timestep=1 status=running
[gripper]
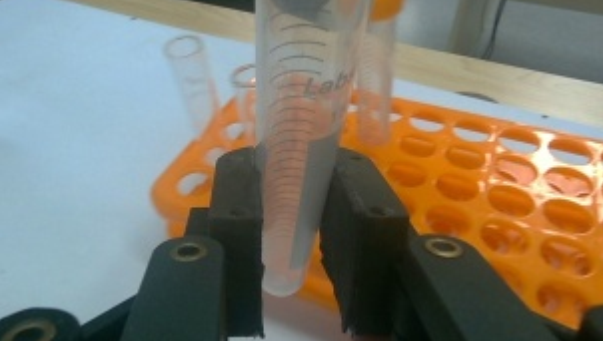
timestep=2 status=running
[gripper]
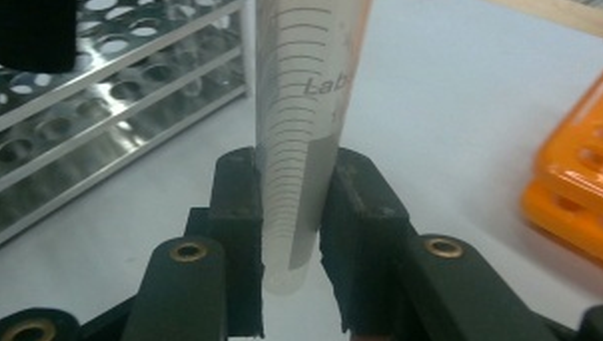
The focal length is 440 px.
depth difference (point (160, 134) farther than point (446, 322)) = 20.7 cm.
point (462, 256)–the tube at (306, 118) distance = 3.4 cm.
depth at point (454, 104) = 31.4 cm.
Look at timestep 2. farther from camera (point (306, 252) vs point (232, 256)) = Point (306, 252).
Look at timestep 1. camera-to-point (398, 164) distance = 21.6 cm.
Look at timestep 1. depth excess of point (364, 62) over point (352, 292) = 10.8 cm.
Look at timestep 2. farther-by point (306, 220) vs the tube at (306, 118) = 2.1 cm.
